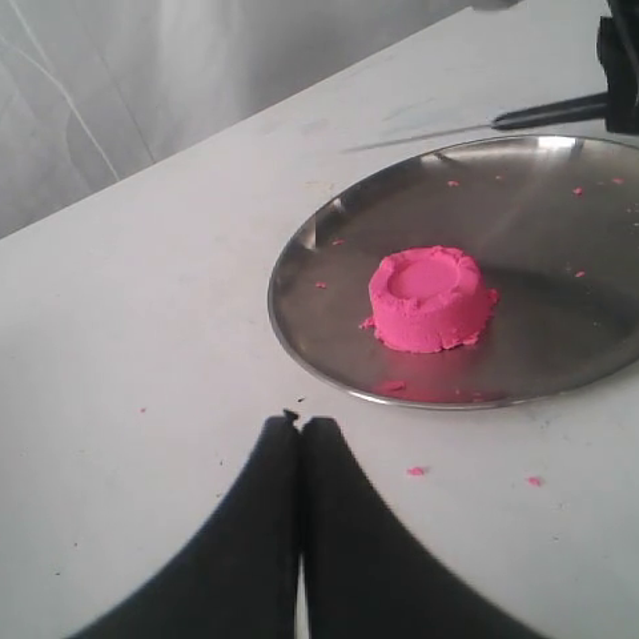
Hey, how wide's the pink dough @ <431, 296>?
Around 6.8 centimeters, I'd say.
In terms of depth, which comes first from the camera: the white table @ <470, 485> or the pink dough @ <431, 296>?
The white table.
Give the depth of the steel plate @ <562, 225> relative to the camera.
Approximately 40.7 centimeters.
